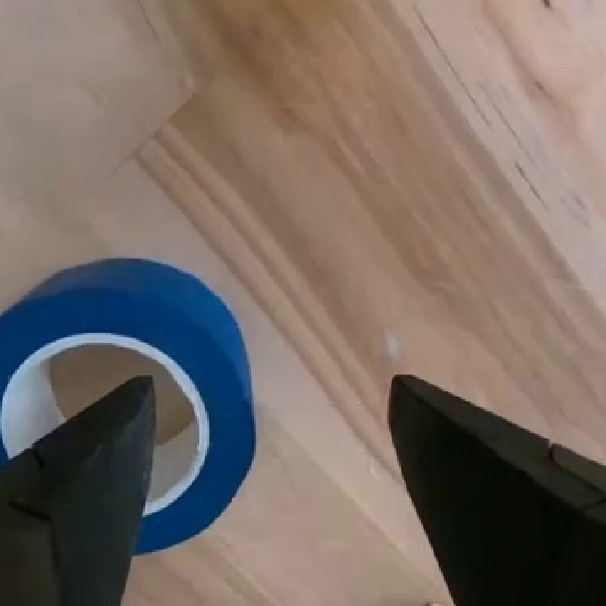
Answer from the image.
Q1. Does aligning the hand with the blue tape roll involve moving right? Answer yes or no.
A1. no

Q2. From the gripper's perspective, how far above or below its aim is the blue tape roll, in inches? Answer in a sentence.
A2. Moving 0.8 inches up aligns it.

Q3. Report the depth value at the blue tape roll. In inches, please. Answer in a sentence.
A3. That's 4.0 inches.

